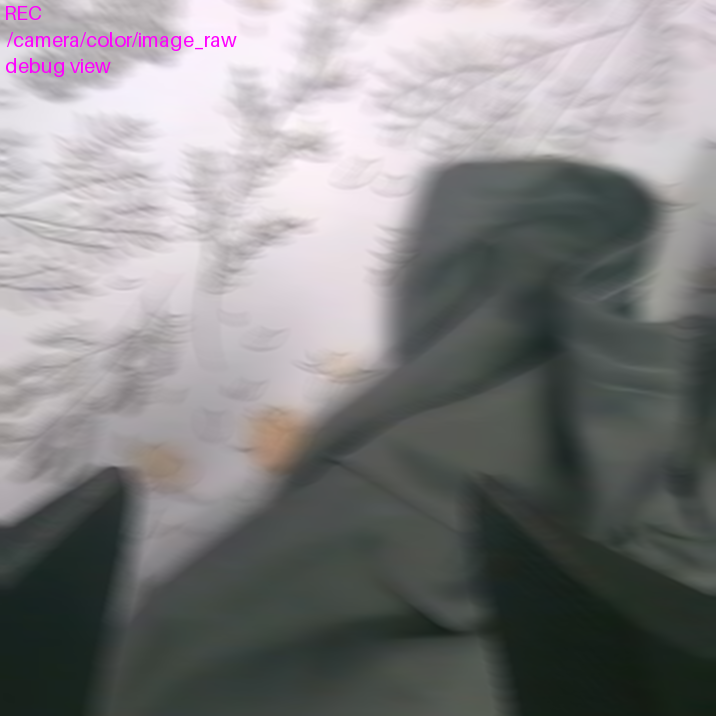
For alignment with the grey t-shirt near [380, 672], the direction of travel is right.
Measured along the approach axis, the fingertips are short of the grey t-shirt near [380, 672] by 0.015 m.
